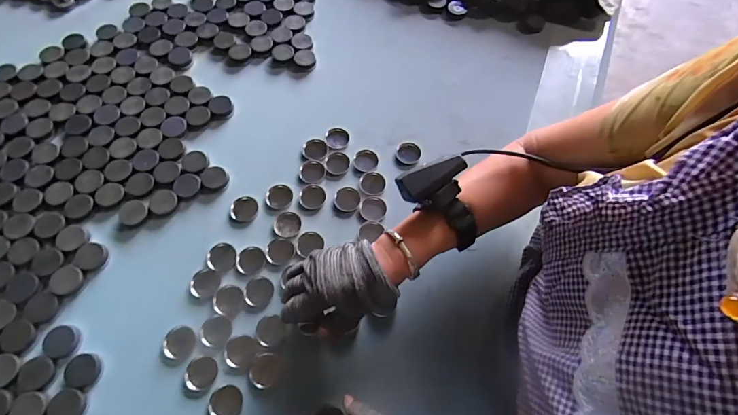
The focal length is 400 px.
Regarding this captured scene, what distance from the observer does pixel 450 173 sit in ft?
1.330

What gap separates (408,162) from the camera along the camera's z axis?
0.546m

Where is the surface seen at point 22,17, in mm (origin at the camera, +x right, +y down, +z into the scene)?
(-554, -303, 643)

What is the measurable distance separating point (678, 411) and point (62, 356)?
1.749 ft

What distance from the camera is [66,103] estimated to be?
1.838 feet

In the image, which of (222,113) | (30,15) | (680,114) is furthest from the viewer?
(30,15)

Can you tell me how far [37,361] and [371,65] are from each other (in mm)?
559

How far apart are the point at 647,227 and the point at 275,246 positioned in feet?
1.226

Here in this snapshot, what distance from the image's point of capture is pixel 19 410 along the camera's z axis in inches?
15.79

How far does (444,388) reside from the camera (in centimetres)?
44.1

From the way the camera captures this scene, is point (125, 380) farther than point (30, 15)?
No

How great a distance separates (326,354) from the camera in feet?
1.428

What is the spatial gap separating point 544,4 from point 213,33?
21.23 inches

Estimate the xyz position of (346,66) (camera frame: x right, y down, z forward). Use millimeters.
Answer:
(-36, -219, 624)

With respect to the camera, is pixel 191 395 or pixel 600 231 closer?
pixel 600 231

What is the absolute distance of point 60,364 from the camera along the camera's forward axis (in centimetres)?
42.3

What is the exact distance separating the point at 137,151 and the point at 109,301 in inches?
7.74

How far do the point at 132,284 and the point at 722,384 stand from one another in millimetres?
516

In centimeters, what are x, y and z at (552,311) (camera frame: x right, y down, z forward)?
(14.4, 8.2, 31.5)

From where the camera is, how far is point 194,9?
2.137 ft

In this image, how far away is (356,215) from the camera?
50.8cm

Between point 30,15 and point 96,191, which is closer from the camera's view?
point 96,191

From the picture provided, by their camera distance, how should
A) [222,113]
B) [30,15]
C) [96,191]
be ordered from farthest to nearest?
[30,15] → [222,113] → [96,191]
